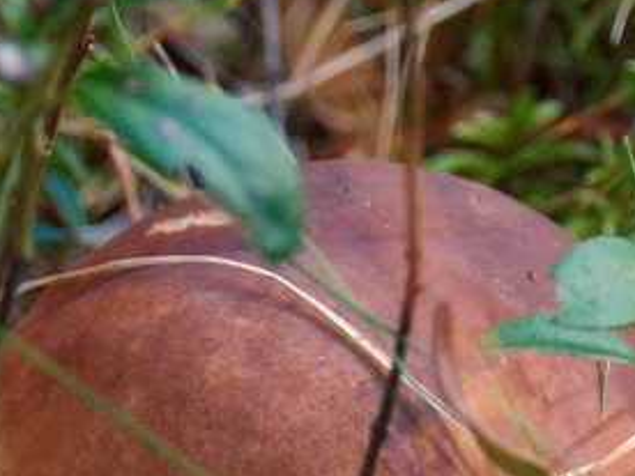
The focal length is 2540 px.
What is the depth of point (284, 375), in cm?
31.2
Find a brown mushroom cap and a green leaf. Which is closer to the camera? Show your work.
Brown mushroom cap: at (274, 421), depth ≈ 30.9 cm
Green leaf: at (208, 148), depth ≈ 26.0 cm
Depths: 26.0 < 30.9
Closer to the camera: green leaf
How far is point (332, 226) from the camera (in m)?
0.331
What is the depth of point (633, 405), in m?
0.327
